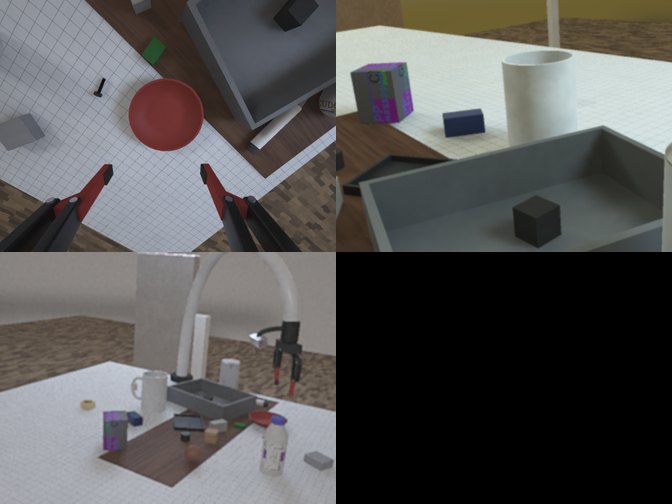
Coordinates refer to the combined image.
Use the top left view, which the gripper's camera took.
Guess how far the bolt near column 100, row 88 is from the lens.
That's 8.8 in.
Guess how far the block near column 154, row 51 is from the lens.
That's 8.0 in.
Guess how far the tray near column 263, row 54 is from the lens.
That's 8.5 in.
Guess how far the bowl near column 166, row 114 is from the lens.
That's 9.4 in.
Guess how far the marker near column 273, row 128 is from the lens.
That's 9.4 in.
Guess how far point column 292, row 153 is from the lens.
That's 10.7 in.
